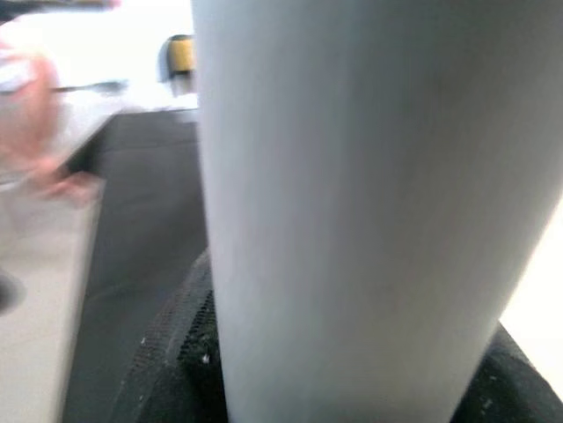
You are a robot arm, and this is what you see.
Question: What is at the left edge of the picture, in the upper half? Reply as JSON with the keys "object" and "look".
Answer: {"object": "person", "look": "blurry, with a bare arm reaching down"}

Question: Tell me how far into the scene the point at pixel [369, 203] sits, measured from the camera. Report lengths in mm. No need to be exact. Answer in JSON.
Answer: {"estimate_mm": 46}

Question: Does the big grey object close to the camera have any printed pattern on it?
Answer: No, its surface looks smooth and plain, with only soft shading.

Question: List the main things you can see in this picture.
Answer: A large smooth grey object, black mesh-like material, a long dark surface, a blurry person, a yellow and black item

